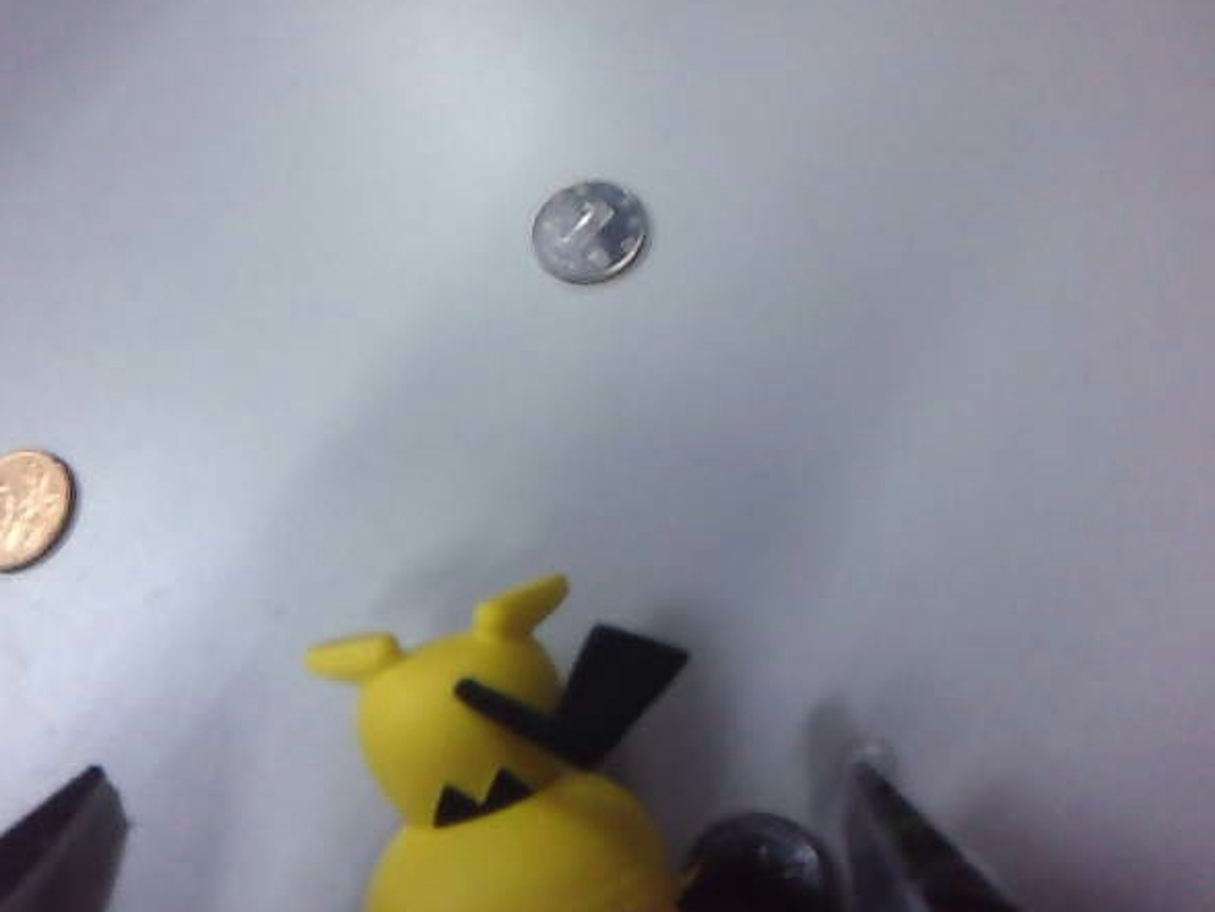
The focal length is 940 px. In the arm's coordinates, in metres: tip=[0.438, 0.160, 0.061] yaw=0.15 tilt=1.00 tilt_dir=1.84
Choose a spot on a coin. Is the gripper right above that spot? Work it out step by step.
Coin: pixel (15, 504)
Going straight down, the gripper lands at: (500, 785)
Error right in the picture ≈ -0.088 m
Error up in the picture ≈ 0.044 m
Picture right, in the arm's axes = (cos(yaw), sin(yaw)) = (cos(0.15), sin(0.15)) = (0.989, 0.149)
Picture up, in the arm's axes = (-sin(yaw), cos(yaw)) = (-0.149, 0.989)
Move = error right × picture right + error up × picture up = -0.088 × (0.989, 0.149) + 0.044 × (-0.149, 0.989) = (-0.094, 0.030) m
New position = tip + move = (0.438, 0.160) + (-0.094, 0.030) = (0.344, 0.190) m
Distance to move = √((-0.094)² + 0.030²) = 0.099 m
Lined up (within 0.02 m)? 0.099 ≥ 0.02, so no
